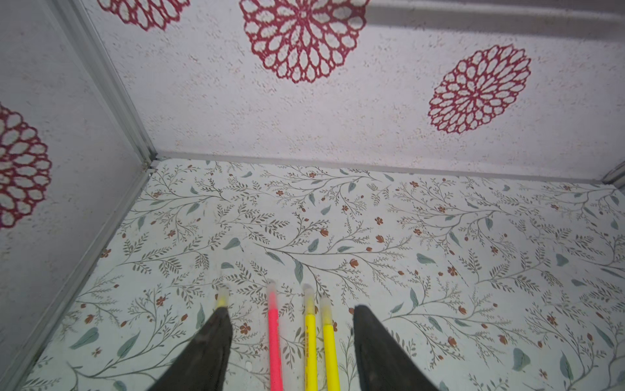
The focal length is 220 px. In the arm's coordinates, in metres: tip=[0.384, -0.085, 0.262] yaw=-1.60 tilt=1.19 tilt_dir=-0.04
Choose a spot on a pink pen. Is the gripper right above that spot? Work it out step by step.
Pink pen: at (274, 336)
Going straight down, the gripper lands at: (286, 374)
Offset right in the image ≈ -0.017 m
Offset up in the image ≈ 0.040 m
Image right, in the arm's axes = (cos(yaw), sin(yaw)) = (cos(-1.60), sin(-1.60)) = (-0.029, -1.000)
Image up, in the arm's axes = (-sin(yaw), cos(yaw)) = (1.000, -0.029)
Move = offset right × image right + offset up × image up = -0.017 × (-0.029, -1.000) + 0.040 × (1.000, -0.029) = (0.040, 0.016) m
New position = tip + move = (0.384, -0.085) + (0.040, 0.016) = (0.424, -0.069) m
Distance to move = √(0.040² + 0.016²) = 0.043 m
Lined up (within 0.02 m)? 0.043 ≥ 0.02, so no
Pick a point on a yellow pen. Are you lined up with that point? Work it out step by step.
Yellow pen: at (326, 304)
Going straight down, the gripper lands at: (286, 374)
Offset right in the image ≈ 0.062 m
Offset up in the image ≈ 0.081 m
Image right, in the arm's axes = (cos(yaw), sin(yaw)) = (cos(-1.60), sin(-1.60)) = (-0.029, -1.000)
Image up, in the arm's axes = (-sin(yaw), cos(yaw)) = (1.000, -0.029)
Move = offset right × image right + offset up × image up = 0.062 × (-0.029, -1.000) + 0.081 × (1.000, -0.029) = (0.079, -0.064) m
New position = tip + move = (0.384, -0.085) + (0.079, -0.064) = (0.463, -0.149) m
Distance to move = √(0.079² + (-0.064)²) = 0.102 m
Lined up (within 0.02 m)? 0.102 ≥ 0.02, so no
